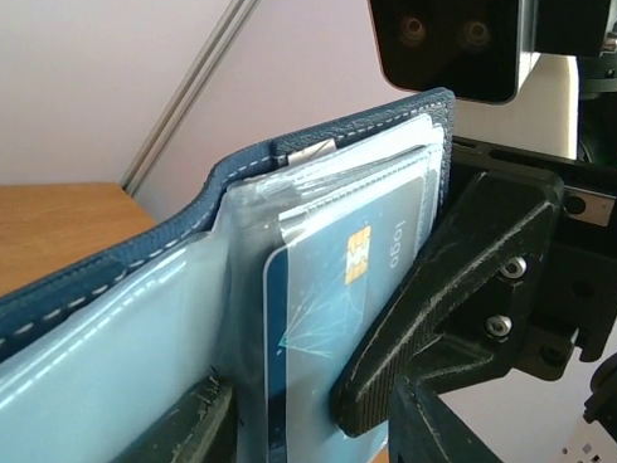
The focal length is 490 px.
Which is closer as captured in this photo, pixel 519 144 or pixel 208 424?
pixel 208 424

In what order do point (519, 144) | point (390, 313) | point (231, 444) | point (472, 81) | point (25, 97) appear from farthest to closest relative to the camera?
point (25, 97), point (519, 144), point (472, 81), point (390, 313), point (231, 444)

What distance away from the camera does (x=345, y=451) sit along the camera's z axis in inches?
4.73

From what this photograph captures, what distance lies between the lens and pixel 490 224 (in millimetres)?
129

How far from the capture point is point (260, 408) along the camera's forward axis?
8.9 centimetres

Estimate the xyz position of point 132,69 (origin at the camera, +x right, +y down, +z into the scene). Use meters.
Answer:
(-0.271, -0.250, 0.758)

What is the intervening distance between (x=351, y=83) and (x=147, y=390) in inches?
30.36

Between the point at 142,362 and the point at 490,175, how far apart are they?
0.110 meters

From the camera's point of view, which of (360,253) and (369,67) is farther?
(369,67)

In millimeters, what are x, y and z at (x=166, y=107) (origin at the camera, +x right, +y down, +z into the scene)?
(-255, -223, 884)

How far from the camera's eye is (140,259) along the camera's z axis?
0.228ft

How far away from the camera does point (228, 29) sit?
834 millimetres

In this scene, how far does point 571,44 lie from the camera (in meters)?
0.125

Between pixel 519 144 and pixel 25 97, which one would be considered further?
pixel 25 97

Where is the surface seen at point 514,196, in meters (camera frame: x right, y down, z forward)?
(0.056, -0.009, 0.135)

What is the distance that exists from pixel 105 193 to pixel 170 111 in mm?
187

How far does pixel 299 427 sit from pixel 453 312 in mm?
74

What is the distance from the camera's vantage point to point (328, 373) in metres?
0.104

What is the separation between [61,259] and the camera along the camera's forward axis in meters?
0.665

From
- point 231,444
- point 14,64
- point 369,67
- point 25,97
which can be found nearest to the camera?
point 231,444

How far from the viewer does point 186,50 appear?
82.1 cm

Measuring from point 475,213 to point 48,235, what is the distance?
0.690 meters

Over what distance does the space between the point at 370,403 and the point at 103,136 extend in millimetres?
810
